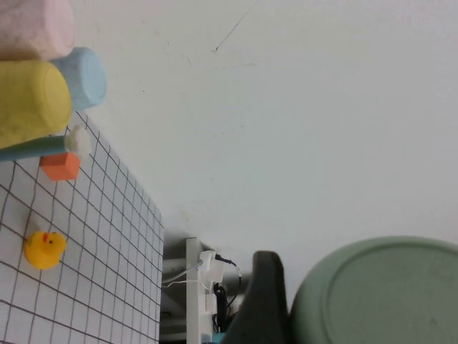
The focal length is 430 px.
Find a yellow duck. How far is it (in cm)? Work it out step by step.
Pixel: (45, 248)
Edge pixels: (42, 270), (46, 232)
Size in pixels = √((46 − 42)² + (270 − 232)²) = 38 px
Actual size ≈ 5.2 cm
Depth = focal length × actual size / size in pixels = 430 × 5.2 / 38 = 58.8 cm
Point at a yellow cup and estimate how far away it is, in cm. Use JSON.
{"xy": [28, 100], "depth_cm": 35.1}
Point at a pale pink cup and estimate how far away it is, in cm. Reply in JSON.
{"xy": [36, 24], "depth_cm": 38.0}
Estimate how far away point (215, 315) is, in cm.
147.0
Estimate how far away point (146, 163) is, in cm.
92.8
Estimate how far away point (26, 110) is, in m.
0.353
